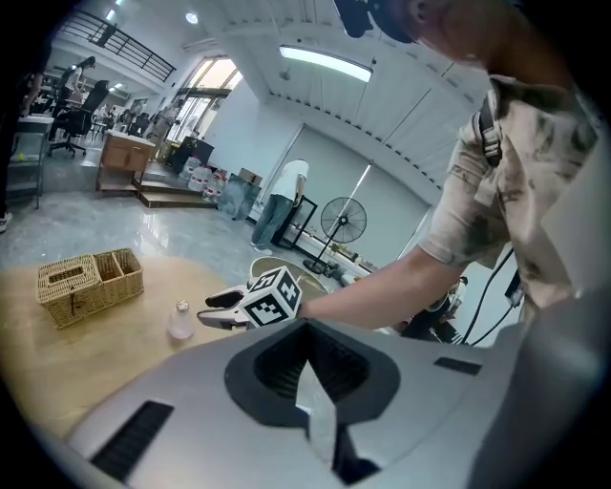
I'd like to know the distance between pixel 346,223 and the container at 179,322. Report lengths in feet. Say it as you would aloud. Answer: Nine feet.
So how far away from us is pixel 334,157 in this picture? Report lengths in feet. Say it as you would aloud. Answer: Ten feet.
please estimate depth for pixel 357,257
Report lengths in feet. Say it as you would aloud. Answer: Eleven feet.
